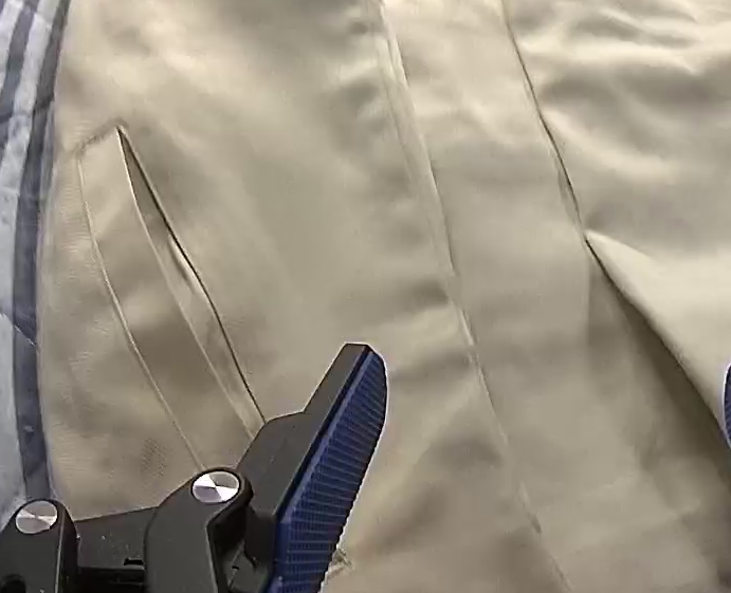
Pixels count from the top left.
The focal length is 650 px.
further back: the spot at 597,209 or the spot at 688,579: the spot at 597,209
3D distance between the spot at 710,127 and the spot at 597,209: 8.9 centimetres
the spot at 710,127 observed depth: 28.1 centimetres
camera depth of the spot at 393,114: 25.3 centimetres
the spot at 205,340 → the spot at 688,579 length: 18.1 centimetres
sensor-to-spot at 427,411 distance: 20.3 centimetres
